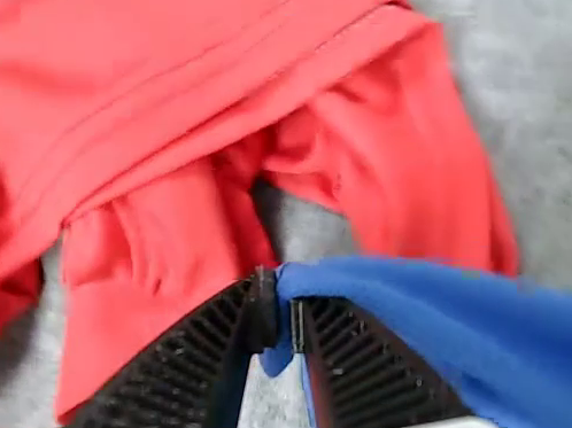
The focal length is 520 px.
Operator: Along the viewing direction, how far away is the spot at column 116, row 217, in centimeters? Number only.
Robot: 16.2
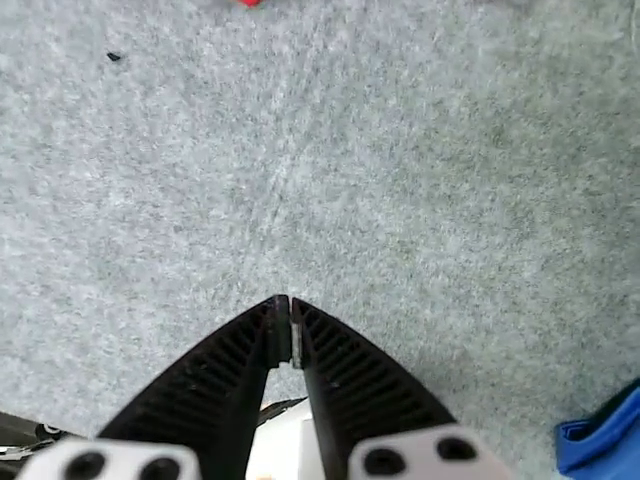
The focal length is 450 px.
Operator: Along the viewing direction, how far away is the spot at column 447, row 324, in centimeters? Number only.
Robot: 24.9
